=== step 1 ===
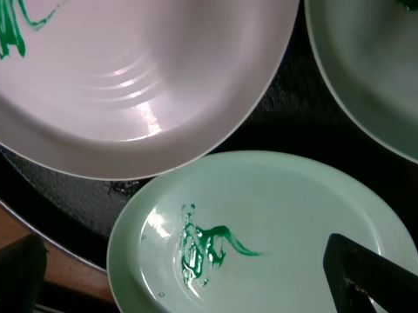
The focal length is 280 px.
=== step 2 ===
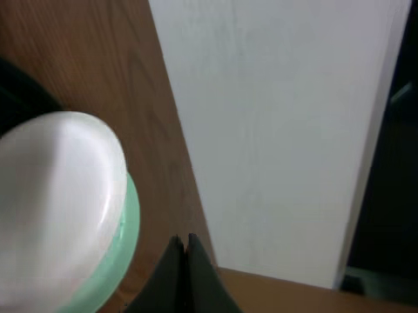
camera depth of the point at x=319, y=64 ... 0.463 metres.
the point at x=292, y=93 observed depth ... 0.504 metres.
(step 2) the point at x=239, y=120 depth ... 0.562 metres.
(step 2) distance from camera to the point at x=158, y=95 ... 0.521 metres.
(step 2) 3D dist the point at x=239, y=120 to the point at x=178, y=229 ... 0.287 metres.
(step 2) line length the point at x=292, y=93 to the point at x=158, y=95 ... 0.240 metres.
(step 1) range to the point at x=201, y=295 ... 0.211 metres.
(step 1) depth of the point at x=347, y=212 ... 0.171 metres.
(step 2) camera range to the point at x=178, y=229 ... 0.653 metres.
